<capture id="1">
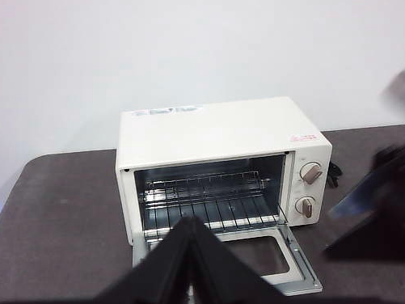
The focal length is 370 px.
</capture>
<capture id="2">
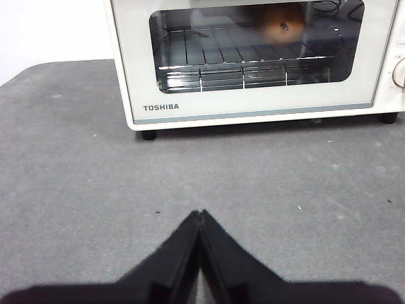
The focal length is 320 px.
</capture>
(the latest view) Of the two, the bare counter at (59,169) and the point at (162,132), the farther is the point at (162,132).
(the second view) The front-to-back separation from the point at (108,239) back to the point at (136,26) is 5.1 cm.
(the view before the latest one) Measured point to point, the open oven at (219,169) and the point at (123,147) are 27.1 cm apart.
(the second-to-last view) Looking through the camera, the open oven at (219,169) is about 82.3 cm away.
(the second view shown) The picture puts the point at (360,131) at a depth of 40.7 cm.
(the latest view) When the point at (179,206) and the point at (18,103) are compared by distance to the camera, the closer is the point at (179,206).
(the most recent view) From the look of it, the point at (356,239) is 26.4 cm from the camera.
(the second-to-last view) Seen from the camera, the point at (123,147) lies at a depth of 61.8 cm.
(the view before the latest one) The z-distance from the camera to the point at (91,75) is 91.1 cm.
